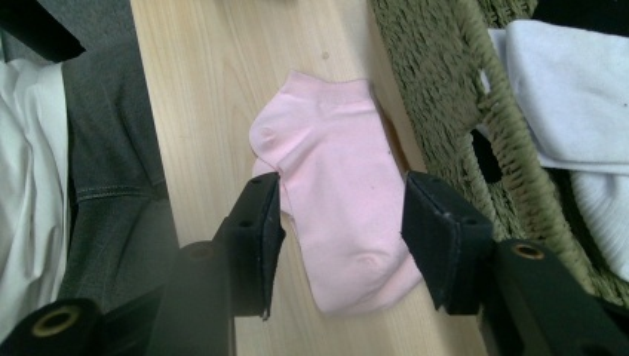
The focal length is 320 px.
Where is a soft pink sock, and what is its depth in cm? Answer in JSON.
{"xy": [318, 137], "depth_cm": 23.8}
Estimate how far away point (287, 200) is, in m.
0.230
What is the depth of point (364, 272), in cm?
19.2
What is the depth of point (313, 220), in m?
0.220
